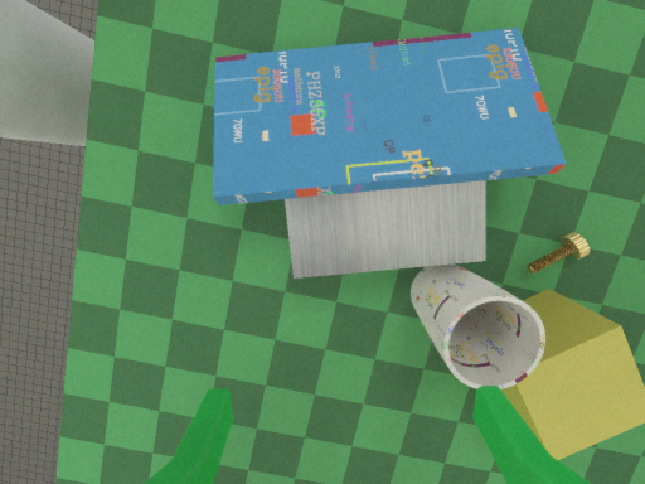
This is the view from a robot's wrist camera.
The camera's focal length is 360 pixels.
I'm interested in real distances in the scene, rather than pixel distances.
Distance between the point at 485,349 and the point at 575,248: 0.079 m
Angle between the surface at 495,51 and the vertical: 60°
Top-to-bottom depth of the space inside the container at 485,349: 0.062 m
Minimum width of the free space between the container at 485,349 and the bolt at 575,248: 0.030 m
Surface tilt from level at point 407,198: 0°
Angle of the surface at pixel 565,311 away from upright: 0°
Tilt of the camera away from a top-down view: 11°
